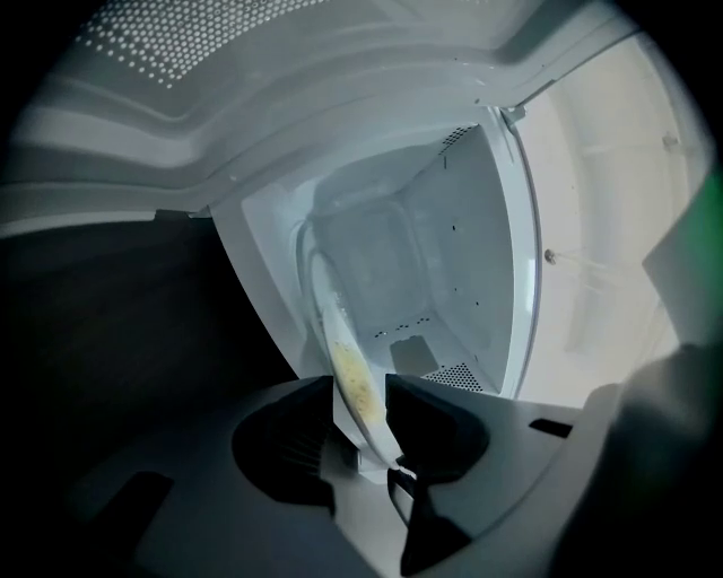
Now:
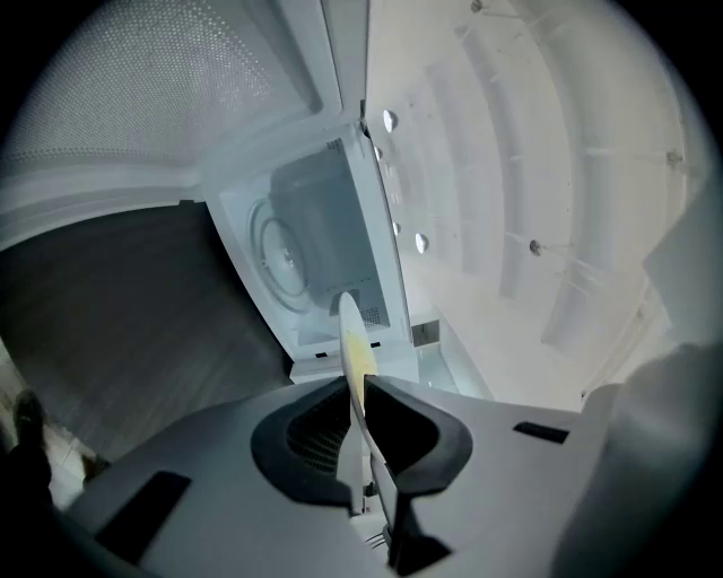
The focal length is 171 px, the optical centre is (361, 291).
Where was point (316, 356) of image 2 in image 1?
hidden
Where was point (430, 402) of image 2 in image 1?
on the gripper
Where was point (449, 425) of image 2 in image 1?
on the gripper
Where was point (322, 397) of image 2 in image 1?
on the gripper
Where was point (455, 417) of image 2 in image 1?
on the gripper
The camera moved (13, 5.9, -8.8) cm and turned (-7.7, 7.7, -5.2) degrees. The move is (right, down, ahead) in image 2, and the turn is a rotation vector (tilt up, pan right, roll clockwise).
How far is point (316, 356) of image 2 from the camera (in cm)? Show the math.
In image 1: hidden, so can't triangulate
Estimated depth ≈ 31.4 cm
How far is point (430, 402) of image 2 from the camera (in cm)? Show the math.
In image 1: it moves with the camera, so can't triangulate
Estimated depth ≈ 7.0 cm
